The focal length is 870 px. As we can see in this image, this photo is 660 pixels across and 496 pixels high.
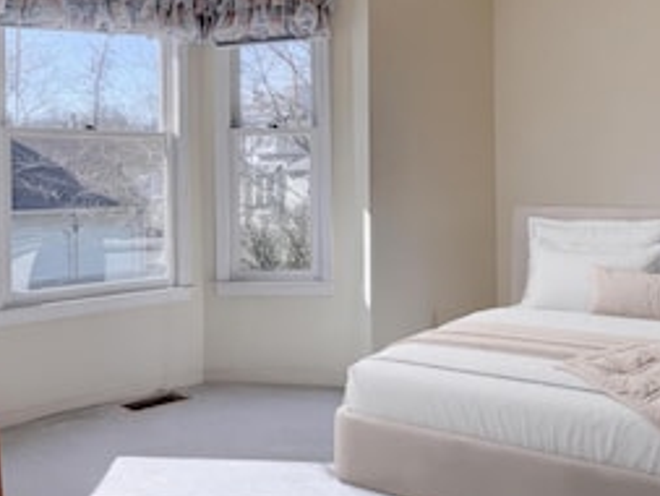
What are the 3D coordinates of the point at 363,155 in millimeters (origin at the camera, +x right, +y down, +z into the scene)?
(172, -480, 4424)

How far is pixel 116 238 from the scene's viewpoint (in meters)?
4.43

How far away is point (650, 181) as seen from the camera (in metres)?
4.55

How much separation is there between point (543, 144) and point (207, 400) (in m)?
2.32

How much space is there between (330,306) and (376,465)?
60.9 inches

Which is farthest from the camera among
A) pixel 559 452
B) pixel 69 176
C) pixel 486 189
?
pixel 486 189

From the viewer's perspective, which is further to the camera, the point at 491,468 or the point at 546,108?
the point at 546,108

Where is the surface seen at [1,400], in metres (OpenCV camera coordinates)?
(-1.48, 0.68, 3.96)

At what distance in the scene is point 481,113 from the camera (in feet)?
16.3

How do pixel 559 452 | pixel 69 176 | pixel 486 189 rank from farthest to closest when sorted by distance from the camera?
pixel 486 189
pixel 69 176
pixel 559 452

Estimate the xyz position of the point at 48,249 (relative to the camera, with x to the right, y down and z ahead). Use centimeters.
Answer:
(-136, 0, 419)

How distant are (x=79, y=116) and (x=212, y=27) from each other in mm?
823

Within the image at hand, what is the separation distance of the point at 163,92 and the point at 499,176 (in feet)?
6.55

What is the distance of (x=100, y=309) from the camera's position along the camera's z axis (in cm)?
427

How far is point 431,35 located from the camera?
464cm

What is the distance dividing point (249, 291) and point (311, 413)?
82 centimetres

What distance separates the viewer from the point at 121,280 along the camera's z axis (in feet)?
14.6

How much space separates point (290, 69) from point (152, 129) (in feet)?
2.63

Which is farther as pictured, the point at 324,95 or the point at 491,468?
the point at 324,95

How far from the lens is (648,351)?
3115mm

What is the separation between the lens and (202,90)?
462cm

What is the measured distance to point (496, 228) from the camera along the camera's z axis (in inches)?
202

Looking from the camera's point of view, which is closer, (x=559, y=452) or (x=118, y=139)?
(x=559, y=452)
